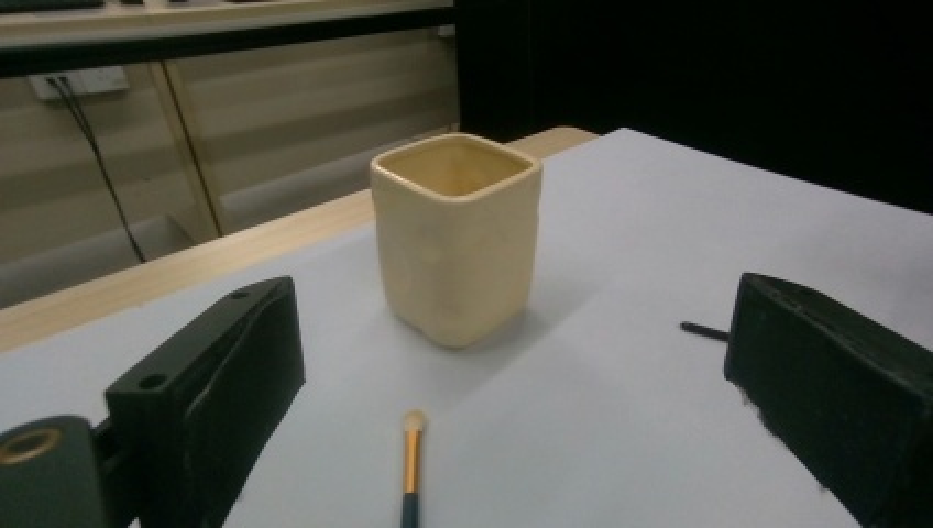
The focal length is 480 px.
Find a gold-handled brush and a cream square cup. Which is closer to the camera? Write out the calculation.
Gold-handled brush: at (416, 419), depth ≈ 25.7 cm
Cream square cup: at (454, 183), depth ≈ 32.9 cm
Comparison: 25.7 < 32.9
Closer to the camera: gold-handled brush
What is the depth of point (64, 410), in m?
0.263
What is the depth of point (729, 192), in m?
0.492
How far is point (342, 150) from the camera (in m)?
1.606
